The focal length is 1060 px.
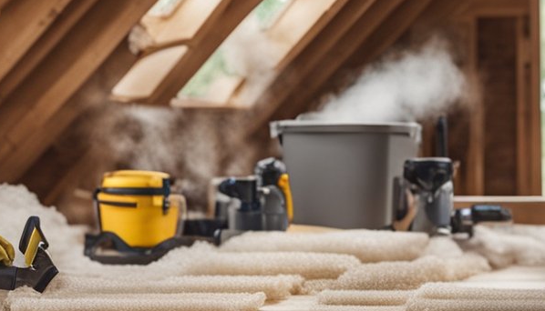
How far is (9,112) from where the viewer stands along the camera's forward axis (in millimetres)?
4221

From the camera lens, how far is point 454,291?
8.84 ft

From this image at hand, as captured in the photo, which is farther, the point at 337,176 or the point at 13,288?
the point at 337,176

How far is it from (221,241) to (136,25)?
1107 millimetres

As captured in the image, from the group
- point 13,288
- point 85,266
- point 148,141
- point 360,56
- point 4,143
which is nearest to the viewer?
point 13,288

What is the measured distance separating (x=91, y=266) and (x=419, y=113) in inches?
159

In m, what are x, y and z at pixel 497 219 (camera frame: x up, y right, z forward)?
(-0.27, 0.96, 4.56)

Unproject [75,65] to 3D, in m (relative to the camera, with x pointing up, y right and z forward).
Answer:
(0.35, -0.77, 4.10)

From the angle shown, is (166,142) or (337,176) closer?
(337,176)

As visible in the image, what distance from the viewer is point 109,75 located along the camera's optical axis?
448 centimetres

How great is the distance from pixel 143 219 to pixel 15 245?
0.45 meters

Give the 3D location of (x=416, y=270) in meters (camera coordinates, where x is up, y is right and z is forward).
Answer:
(-0.33, 0.41, 3.02)

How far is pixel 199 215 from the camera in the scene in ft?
17.3

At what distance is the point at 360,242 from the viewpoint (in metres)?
3.40

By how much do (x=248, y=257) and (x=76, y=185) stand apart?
1965 mm

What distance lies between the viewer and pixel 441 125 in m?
4.95

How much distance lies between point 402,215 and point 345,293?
1.92m

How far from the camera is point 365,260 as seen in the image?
3.36 meters

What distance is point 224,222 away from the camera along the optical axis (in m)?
4.21

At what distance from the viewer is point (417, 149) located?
4.62 m

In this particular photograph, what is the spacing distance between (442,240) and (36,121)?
168 centimetres

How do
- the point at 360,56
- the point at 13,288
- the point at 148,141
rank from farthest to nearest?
the point at 360,56, the point at 148,141, the point at 13,288

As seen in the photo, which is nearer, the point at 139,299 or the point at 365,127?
the point at 139,299
